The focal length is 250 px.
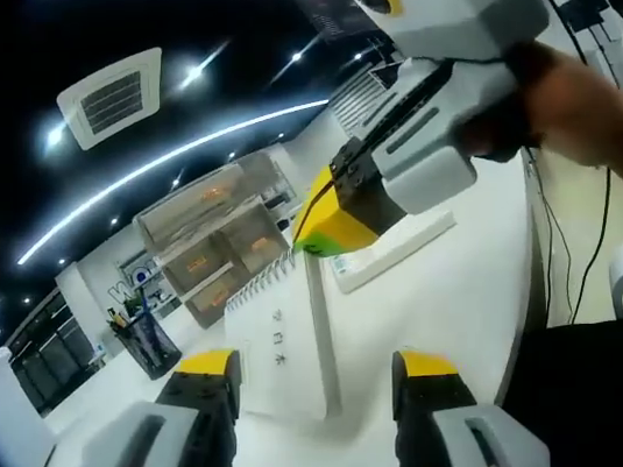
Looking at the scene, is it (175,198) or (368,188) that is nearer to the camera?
(368,188)

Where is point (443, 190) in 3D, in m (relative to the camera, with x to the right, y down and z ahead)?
(0.045, -0.015, 0.075)

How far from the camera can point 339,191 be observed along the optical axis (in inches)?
4.08

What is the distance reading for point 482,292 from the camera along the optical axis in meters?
0.123

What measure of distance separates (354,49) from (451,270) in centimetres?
466.7

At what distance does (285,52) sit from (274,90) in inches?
34.72

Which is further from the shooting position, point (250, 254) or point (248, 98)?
point (248, 98)

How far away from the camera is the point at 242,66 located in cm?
260.9

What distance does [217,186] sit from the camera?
1.064 feet

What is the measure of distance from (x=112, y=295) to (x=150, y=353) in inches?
207.97

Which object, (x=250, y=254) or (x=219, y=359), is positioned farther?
(x=250, y=254)

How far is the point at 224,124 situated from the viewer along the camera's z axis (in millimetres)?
3725

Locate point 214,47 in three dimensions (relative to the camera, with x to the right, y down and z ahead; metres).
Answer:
(-1.071, -2.042, 1.969)

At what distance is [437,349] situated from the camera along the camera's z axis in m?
0.110

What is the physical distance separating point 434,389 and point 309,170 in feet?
20.944

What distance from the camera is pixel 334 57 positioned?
347.2 centimetres

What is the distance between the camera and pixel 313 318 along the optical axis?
0.104 metres
